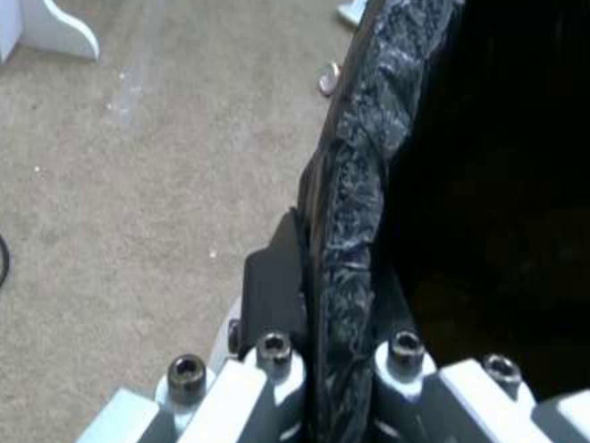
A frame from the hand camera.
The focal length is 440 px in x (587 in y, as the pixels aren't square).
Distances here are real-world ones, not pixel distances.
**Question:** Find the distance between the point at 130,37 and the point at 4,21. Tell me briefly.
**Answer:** About 24.8 cm, straight-line.

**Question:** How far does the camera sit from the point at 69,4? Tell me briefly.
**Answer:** 94.2 cm from the camera.

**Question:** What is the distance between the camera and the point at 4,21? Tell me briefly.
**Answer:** Estimated at 73.6 cm.

